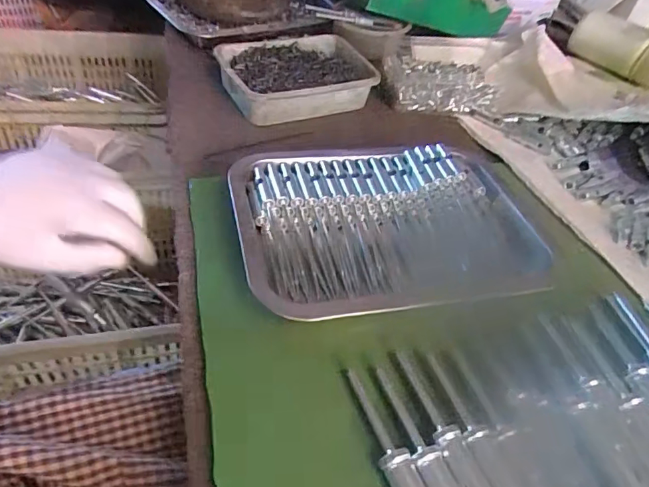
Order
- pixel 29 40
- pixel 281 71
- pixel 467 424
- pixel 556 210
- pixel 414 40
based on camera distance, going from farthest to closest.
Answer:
pixel 29 40
pixel 414 40
pixel 281 71
pixel 556 210
pixel 467 424

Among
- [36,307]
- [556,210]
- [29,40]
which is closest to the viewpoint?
[556,210]

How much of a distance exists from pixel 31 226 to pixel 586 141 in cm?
59.4

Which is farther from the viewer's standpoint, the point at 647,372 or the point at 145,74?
the point at 145,74

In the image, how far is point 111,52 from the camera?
1329mm

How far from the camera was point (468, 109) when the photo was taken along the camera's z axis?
2.045 feet

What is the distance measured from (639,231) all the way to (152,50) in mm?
1248

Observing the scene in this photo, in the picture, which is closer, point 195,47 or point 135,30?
point 195,47

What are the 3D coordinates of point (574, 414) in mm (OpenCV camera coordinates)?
(158, 108, 328)

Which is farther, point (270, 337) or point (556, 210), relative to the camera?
point (556, 210)

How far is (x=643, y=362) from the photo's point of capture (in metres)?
0.361

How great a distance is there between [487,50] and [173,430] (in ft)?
2.069

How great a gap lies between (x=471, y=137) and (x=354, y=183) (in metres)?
0.227

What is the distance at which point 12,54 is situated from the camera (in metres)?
1.234

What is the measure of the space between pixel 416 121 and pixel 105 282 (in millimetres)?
736

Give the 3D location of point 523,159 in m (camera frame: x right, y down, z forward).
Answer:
(0.225, -0.098, 0.572)

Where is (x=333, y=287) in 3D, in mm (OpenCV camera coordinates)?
(6, 35, 396)

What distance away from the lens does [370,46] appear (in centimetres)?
67.7

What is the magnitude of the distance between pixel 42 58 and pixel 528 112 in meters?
1.293

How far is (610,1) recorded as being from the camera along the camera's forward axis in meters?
0.868

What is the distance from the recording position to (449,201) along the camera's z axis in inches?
18.47

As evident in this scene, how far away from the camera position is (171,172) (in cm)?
91.4

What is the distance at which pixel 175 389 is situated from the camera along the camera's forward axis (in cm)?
42.1
